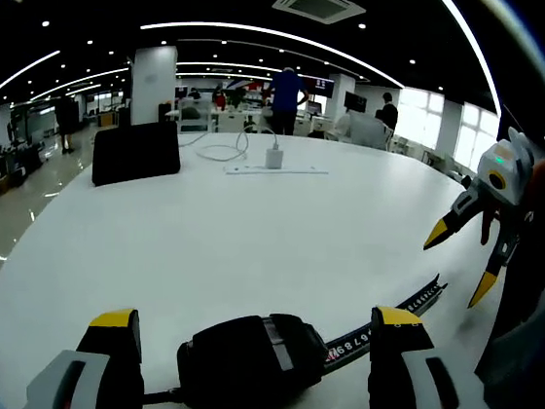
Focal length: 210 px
Estimate the camera's range to the point at (157, 58). Answer: 397.4 cm
How far off is the point at (174, 230) from whoever took this picture? Answer: 27.0 cm
what is distance of the point at (278, 92) to the camera Answer: 288.3 cm
Is the point at (129, 102) located more distant from the camera compared to the point at (288, 189)? True or false? Answer: True
The point at (424, 312) vs the point at (229, 204): is the first one nearer the camera? True or false? Answer: True
If you stretched a string from the point at (424, 312) straight to the point at (157, 58), how long would it be? Answer: 649.6 cm
What is the direct line distance between the point at (174, 230) and the point at (129, 102)? Answer: 623.7 cm
